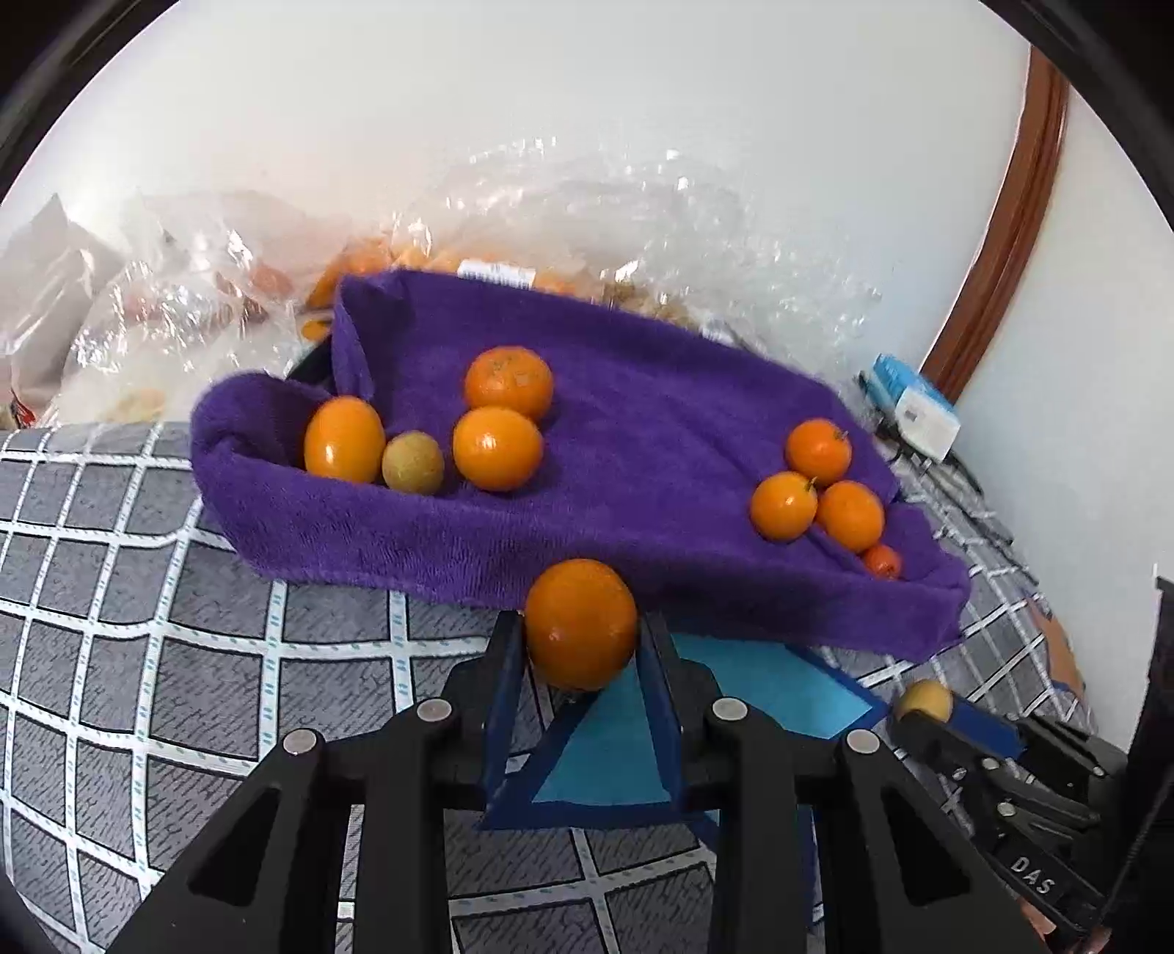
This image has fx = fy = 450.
**On screen, is the purple towel located at (666,425) positioned down or up compared with the tangerine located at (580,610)? Format: JSON**
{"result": "up"}

**Going by the photo, to move the purple towel located at (666,425) to where the pale yellow fruit located at (413,461) is, would you go right or left? Format: JSON**
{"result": "left"}

**Is the tangerine thinner than 1.7 cm in width? Format: JSON**
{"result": false}

**Taking the tangerine as the starting point, is the pale yellow fruit located at (413,461) up or down in the frame? Format: JSON**
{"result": "up"}

**The purple towel located at (666,425) is fixed in place. Closer to the camera or farther from it: which way does the tangerine have to go to reach it? Format: JSON**
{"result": "farther"}

